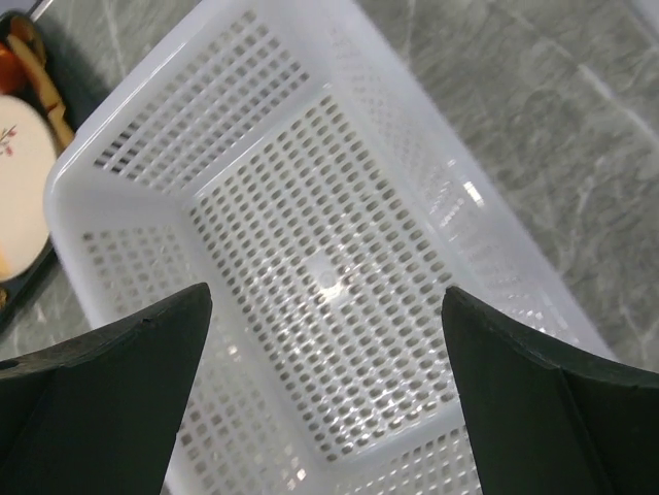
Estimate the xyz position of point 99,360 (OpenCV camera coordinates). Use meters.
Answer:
(-0.049, 0.024, 0.083)

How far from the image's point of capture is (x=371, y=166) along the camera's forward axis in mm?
322

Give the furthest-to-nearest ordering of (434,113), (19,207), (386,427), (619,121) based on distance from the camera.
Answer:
(19,207) > (386,427) > (619,121) > (434,113)

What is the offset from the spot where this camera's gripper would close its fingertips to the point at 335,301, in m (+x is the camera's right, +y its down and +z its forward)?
(0.004, 0.027, 0.180)

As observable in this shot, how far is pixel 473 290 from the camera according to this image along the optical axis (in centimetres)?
29.2

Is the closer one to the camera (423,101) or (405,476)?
(423,101)

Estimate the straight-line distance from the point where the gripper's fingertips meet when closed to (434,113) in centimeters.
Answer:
11.7

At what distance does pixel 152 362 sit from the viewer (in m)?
0.106

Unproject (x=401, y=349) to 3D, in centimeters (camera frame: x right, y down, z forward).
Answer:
(4.9, 8.0, 31.3)

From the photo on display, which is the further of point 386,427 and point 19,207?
point 19,207

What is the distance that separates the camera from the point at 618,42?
273 mm

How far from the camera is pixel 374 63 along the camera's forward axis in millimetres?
220

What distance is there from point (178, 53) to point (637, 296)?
0.342 meters

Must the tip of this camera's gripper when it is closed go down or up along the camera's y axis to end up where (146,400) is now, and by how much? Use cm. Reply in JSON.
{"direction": "down", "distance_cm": 2.1}

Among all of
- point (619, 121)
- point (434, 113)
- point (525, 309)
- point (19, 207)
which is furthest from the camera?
point (19, 207)

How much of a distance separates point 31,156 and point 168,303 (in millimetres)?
443

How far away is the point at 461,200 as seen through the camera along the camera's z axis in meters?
0.218

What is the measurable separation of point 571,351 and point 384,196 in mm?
239

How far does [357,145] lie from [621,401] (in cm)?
29.1

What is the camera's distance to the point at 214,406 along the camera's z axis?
29.9 cm

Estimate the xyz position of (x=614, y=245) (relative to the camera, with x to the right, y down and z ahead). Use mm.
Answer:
(187, 0, 271)

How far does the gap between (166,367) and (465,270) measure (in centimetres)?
22.8

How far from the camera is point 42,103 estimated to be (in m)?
0.439

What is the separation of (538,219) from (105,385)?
0.282 m

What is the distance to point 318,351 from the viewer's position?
33.4 cm

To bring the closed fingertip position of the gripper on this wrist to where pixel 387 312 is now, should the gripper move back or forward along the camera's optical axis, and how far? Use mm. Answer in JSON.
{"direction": "forward", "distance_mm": 167}

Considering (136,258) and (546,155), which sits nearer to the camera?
(546,155)
